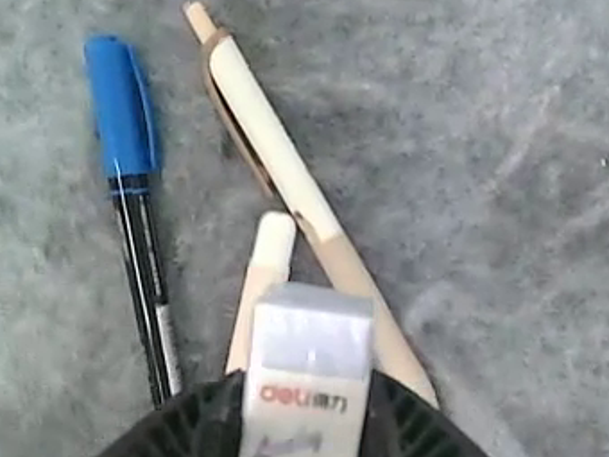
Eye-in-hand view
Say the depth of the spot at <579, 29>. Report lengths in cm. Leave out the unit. 23.5
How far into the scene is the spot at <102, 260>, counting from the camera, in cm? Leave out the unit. 25.7
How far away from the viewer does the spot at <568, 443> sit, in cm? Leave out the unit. 24.1
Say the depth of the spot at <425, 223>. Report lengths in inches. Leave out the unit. 9.5
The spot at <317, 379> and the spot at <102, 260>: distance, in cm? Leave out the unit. 15.3
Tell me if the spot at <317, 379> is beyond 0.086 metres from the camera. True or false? true
